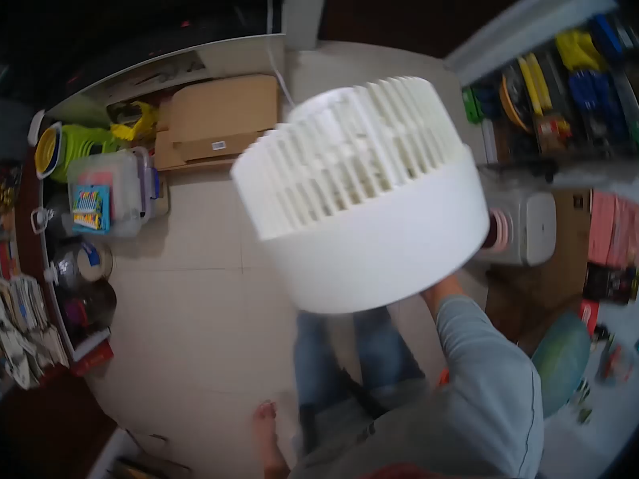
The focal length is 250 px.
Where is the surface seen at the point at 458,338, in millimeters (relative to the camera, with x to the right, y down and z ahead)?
(156, 113, 228)

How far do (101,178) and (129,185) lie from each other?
136 millimetres

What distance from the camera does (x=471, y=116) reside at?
1.063 meters

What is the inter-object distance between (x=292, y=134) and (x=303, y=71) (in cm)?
113.6

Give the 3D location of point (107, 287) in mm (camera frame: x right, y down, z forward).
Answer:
(-1140, 272, 935)

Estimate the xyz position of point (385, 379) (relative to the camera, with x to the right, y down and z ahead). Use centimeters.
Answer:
(14.5, 30.8, 46.4)

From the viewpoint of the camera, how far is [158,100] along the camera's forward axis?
0.760 meters

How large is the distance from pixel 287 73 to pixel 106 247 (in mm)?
1262

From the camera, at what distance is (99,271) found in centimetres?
88.8

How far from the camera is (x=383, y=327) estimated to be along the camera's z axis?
67.8 cm

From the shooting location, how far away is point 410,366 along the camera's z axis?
0.494 meters

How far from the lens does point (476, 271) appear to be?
142.0 cm

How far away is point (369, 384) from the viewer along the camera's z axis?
18.20 inches

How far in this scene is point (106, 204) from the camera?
0.639 meters

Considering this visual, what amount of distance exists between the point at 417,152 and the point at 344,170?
0.050 m

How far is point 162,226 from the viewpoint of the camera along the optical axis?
1.036 meters
